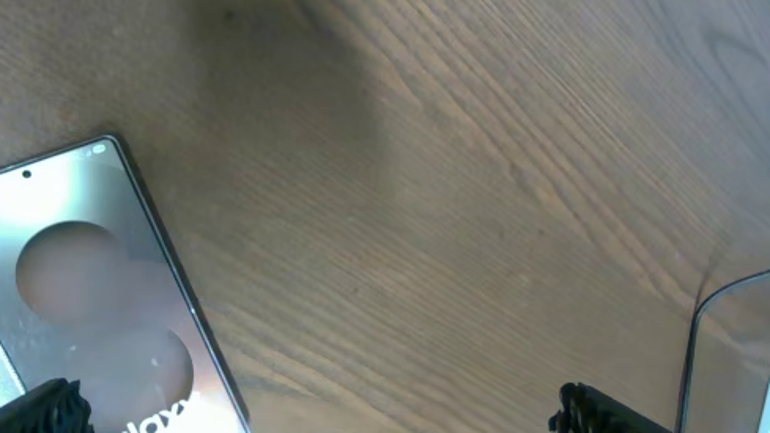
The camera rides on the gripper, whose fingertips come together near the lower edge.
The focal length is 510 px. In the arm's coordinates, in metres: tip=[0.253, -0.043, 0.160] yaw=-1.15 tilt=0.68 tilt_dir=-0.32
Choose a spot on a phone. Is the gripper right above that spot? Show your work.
Phone: pixel (85, 326)
Going straight down, the gripper lands at: (161, 310)
Offset right in the picture: about -0.032 m
Offset up in the picture: about -0.006 m
Picture right, in the arm's axes = (cos(yaw), sin(yaw)) = (cos(-1.15), sin(-1.15)) = (0.408, -0.913)
Picture up, in the arm's axes = (-sin(yaw), cos(yaw)) = (0.913, 0.408)
Move = offset right * picture right + offset up * picture up = -0.032 * (0.408, -0.913) + (-0.006) * (0.913, 0.408) = (-0.019, 0.027) m
New position = tip + move = (0.253, -0.043) + (-0.019, 0.027) = (0.234, -0.016) m
Distance to move = sqrt((-0.019)^2 + 0.027^2) = 0.033 m
Lined up (within 0.02 m)? 0.033 >= 0.02, so no
